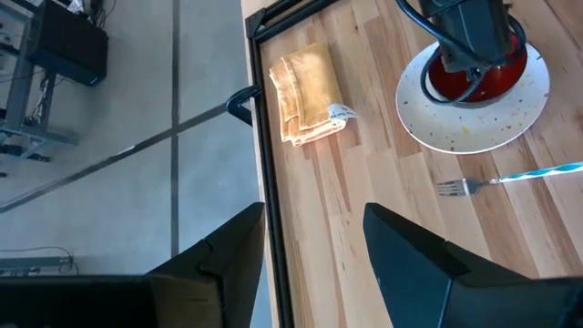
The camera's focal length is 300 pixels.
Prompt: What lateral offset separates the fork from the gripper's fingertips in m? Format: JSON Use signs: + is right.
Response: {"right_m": 0.236}

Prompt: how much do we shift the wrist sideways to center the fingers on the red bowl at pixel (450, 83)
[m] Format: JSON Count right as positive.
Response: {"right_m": 0.217}

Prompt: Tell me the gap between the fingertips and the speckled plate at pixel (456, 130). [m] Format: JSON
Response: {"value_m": 0.426}

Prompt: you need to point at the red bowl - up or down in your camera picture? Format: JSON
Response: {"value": "up"}

